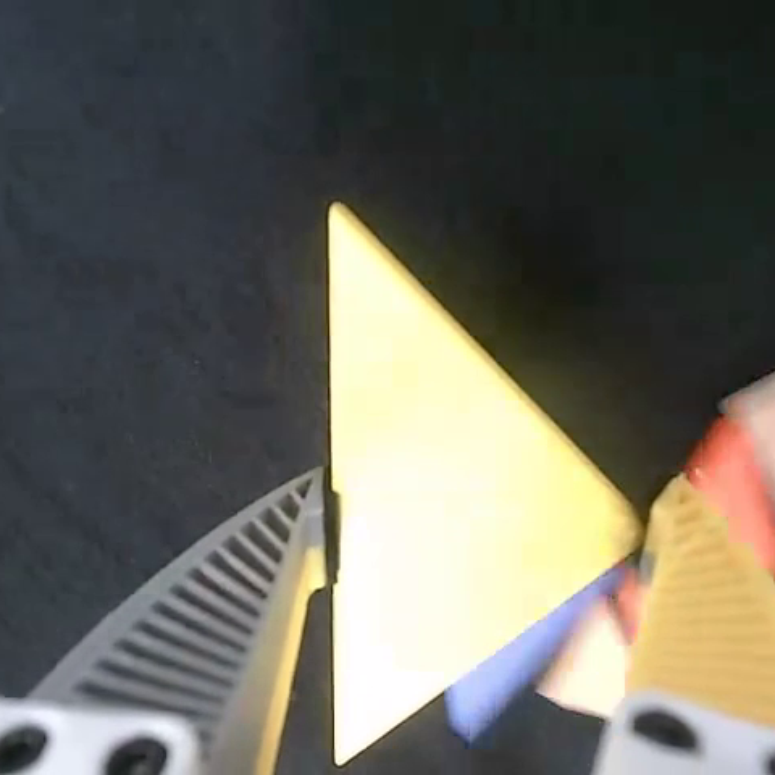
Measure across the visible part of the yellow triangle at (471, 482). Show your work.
Actual span: about 4.5 cm
Edges: (332, 484), (607, 481)
Span in the image = sqrt((607 - 332)^2 + (484 - 481)^2) = 275 px
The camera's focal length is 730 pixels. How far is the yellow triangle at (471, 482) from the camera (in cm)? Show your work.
Depth = focal length * actual span / span in the image = 730 * 4.5 / 275 = 11.9 cm
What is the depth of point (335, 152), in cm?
13.7
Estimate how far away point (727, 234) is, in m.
0.141
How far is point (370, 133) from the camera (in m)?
0.135
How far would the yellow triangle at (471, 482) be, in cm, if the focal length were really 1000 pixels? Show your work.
Depth = focal length * actual span / span in the image = 1000 * 4.5 / 275 = 16.4 cm
